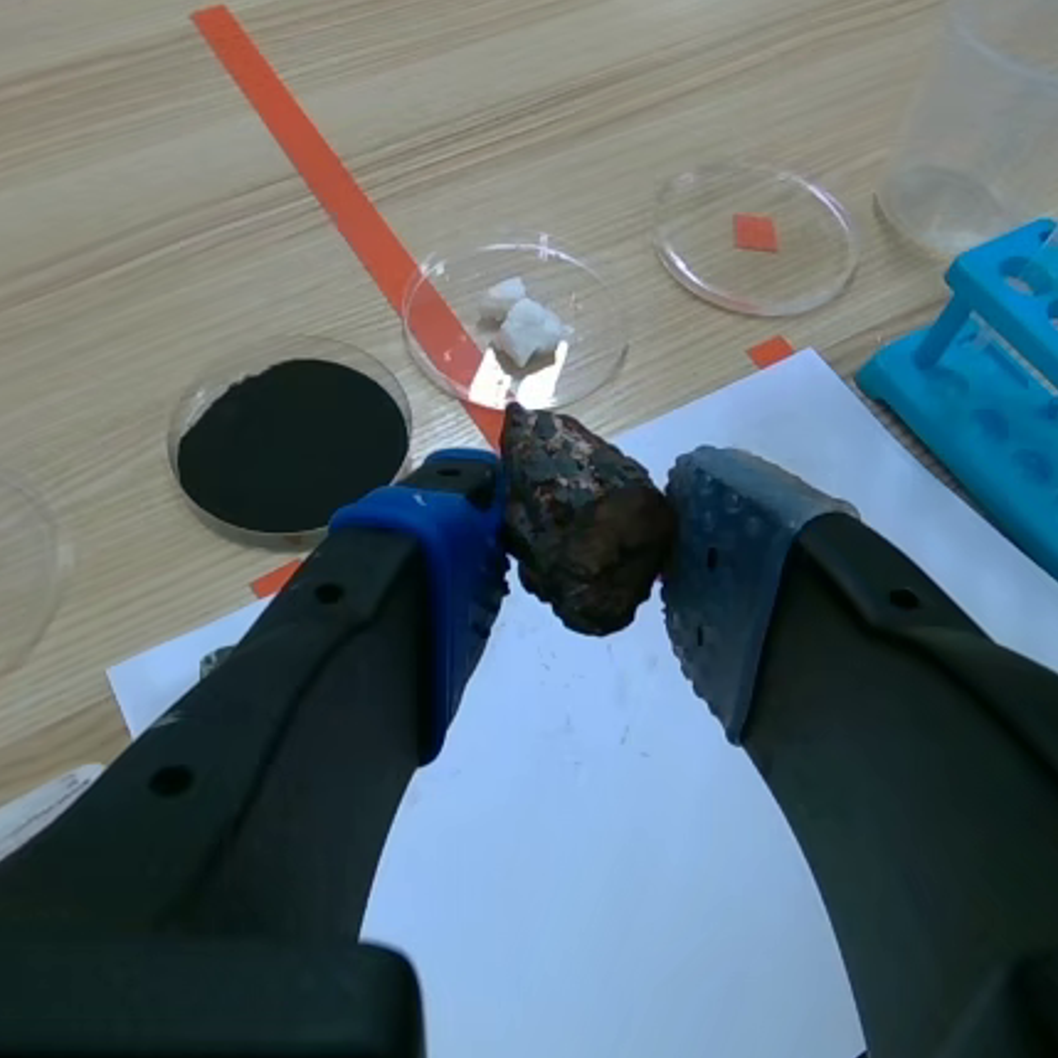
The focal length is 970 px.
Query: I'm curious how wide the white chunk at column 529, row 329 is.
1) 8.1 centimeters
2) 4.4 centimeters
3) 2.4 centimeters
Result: 3
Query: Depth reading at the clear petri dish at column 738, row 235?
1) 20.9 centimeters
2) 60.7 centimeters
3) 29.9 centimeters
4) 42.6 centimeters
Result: 4
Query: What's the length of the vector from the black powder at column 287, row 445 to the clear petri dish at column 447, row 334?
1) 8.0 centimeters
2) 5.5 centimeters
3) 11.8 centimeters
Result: 1
